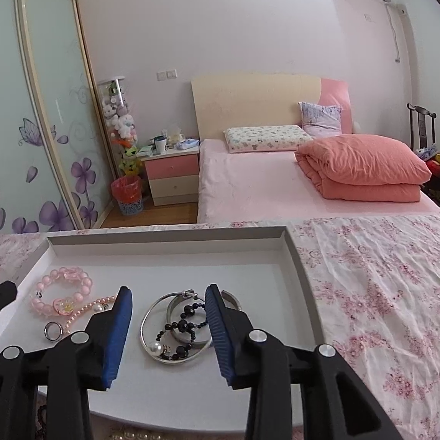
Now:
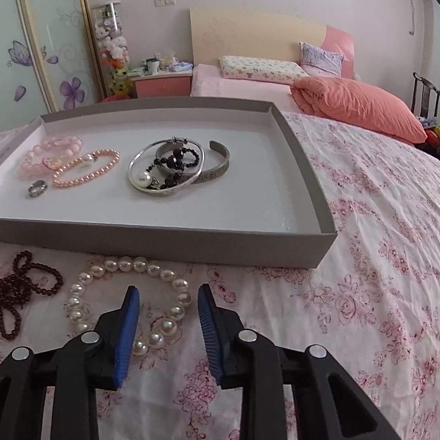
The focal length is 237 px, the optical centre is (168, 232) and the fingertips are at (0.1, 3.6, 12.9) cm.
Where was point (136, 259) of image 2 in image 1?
[153, 433]
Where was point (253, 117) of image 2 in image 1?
[265, 243]
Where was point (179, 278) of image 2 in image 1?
out of view
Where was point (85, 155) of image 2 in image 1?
[95, 302]
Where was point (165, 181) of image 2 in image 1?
[176, 350]
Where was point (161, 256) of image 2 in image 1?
[175, 432]
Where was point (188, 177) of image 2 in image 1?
[199, 348]
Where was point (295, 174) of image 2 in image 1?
[305, 319]
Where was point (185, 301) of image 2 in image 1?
out of view
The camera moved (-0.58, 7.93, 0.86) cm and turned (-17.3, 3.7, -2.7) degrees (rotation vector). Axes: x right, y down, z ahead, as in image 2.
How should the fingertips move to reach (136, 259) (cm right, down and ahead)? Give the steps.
In image 1: (153, 433)
Lens distortion: too large to triangulate
Depth: about 14.3 cm
Right of the camera = (x - centre x) * depth / focal length = (136 - 168) * 14.3 / 237 = -1.9 cm
Down from the camera = (y - centre y) * depth / focal length = (259 - 232) * 14.3 / 237 = 1.6 cm
Offset = (right, down, depth) - fingertips = (-1.9, 1.6, 14.3) - (0.1, 3.6, 12.9) = (-2.0, -2.0, 1.4) cm
Between the fingers? no
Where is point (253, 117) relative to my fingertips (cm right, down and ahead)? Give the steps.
In image 1: (265, 243)
Lens distortion: too large to triangulate
Depth: about 24.4 cm
Right of the camera: about 10.1 cm
Down from the camera: about -13.6 cm
Offset = (right, down, depth) - fingertips = (10.1, -13.6, 24.4) - (0.1, 3.6, 12.9) = (10.0, -17.2, 11.5) cm
Between the fingers? no
